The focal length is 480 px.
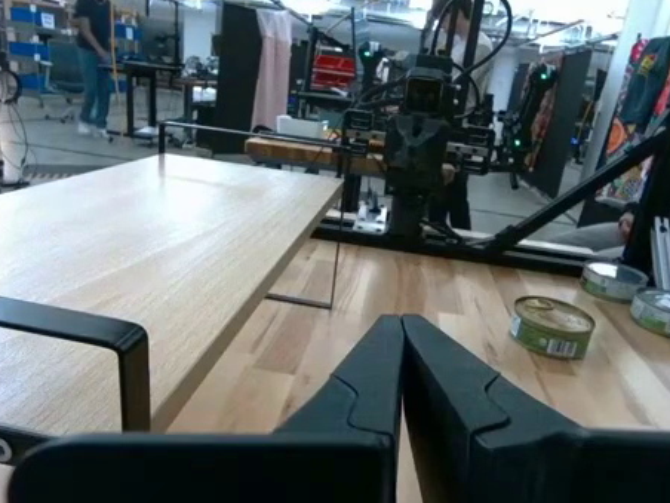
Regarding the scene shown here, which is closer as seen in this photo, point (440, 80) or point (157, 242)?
point (157, 242)

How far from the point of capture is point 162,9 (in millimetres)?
4622

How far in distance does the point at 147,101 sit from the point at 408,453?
5.288 metres

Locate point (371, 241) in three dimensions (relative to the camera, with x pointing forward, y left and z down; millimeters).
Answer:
(773, -59, -17)

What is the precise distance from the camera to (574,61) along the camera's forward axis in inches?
181.27

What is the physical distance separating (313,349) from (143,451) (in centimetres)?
43.2

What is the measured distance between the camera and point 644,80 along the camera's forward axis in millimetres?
4086

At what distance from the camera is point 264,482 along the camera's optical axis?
0.036 meters

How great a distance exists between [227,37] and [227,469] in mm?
4573

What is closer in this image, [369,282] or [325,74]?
[369,282]

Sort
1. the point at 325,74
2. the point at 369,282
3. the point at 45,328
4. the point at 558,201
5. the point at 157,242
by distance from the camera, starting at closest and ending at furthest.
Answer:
the point at 45,328 → the point at 157,242 → the point at 369,282 → the point at 558,201 → the point at 325,74

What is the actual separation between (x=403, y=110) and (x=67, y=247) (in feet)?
1.420

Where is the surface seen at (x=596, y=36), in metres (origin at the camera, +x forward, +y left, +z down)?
(4.459, -2.515, -2.068)

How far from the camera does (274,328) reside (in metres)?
0.491

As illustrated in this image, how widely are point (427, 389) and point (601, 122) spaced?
212.47 inches

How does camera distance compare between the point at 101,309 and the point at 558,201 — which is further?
the point at 558,201

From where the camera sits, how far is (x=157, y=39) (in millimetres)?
4642

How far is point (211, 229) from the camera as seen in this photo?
31.4 cm

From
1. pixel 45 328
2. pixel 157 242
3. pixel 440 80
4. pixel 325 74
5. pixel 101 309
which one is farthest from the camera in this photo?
pixel 325 74

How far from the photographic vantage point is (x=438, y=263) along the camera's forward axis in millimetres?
733

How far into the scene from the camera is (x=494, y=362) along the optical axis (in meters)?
0.468

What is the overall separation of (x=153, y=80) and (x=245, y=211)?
16.146 ft

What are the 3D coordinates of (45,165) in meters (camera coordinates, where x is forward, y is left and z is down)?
(4.123, 2.417, -0.720)
